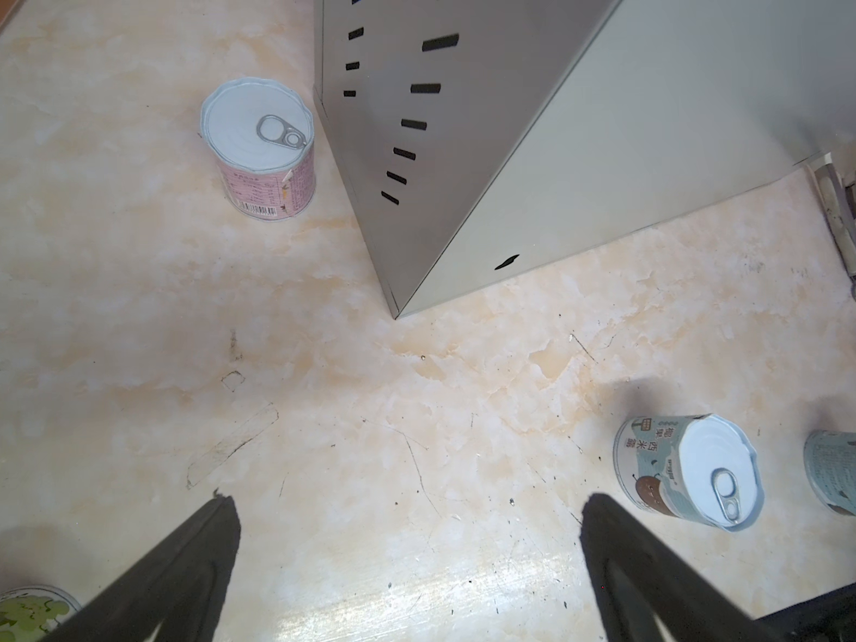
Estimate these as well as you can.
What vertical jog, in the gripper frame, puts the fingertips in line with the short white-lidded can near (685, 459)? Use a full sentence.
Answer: In the tool frame, the vertical correction needed to align with the short white-lidded can near (685, 459) is 0.118 metres down.
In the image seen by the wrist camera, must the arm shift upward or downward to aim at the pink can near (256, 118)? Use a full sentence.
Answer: The gripper, to aim squarely at the pink can near (256, 118), must move in the image up.
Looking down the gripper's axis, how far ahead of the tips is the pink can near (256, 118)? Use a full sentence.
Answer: Looking down the gripper's axis, the fingertips are behind the pink can near (256, 118) by 0.224 metres.
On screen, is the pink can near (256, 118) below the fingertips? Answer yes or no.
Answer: No.
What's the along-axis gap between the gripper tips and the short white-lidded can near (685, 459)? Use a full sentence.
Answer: Projected onto the approach axis, the distance from the fingertips to the short white-lidded can near (685, 459) comes to 0.125 metres.
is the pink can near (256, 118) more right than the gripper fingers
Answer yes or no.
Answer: No
